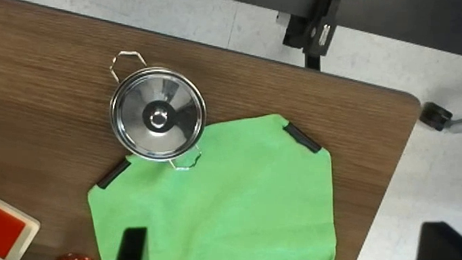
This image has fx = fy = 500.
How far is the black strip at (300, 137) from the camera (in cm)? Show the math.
True span ≈ 4.9 cm
Endpoints: (286, 126), (318, 151)
Apparent span = sqrt((318 - 286)^2 + (151 - 126)^2) = 41 px
Depth = focal length * true span / apparent span = 500 * 4.9 / 41 = 59.8 cm
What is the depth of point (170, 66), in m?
0.550
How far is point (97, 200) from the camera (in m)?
0.605
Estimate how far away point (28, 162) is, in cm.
59.3
